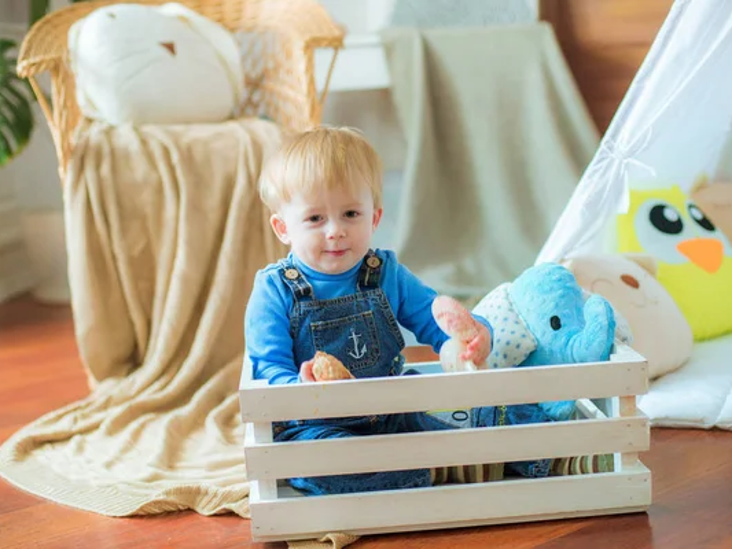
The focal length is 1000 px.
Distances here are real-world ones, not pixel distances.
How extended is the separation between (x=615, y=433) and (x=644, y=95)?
65 centimetres

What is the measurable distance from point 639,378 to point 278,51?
1.47 meters

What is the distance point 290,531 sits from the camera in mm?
1266

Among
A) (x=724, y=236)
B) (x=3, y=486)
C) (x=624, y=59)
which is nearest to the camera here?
(x=3, y=486)

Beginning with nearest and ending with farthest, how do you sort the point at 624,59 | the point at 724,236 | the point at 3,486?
1. the point at 3,486
2. the point at 724,236
3. the point at 624,59

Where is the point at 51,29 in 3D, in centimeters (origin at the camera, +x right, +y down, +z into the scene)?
(-66, -52, 211)

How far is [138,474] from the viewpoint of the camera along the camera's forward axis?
154 cm

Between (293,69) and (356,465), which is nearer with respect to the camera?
(356,465)

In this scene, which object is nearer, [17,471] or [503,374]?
[503,374]

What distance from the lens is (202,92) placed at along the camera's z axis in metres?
2.20

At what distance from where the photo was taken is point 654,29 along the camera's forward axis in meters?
2.51

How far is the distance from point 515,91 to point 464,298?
0.58m

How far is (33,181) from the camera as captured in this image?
3.17 metres

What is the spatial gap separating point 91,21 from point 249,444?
4.15ft

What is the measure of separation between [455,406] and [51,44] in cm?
128

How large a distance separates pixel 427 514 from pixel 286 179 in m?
0.47

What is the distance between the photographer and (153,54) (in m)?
2.17

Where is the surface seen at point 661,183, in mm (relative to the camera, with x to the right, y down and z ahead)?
(570, -176, 1944)

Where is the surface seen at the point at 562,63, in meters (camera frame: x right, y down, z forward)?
(0.50, -0.54, 2.56)

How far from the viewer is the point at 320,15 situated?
89.1 inches

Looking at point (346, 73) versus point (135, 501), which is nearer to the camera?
point (135, 501)

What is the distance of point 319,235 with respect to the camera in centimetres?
132

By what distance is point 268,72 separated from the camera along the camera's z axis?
2465mm
